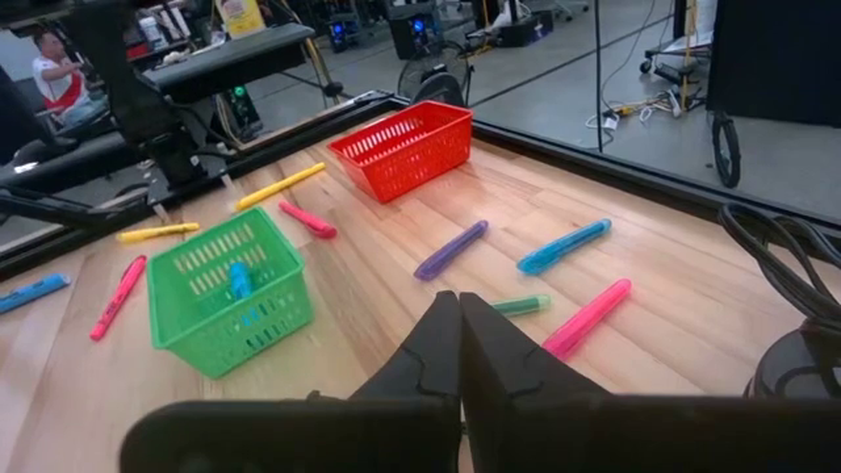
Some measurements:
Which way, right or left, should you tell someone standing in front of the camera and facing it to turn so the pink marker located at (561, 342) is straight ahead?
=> left
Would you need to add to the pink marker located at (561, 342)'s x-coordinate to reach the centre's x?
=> no
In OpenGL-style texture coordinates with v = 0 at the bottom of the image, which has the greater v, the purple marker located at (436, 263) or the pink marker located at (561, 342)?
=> the purple marker
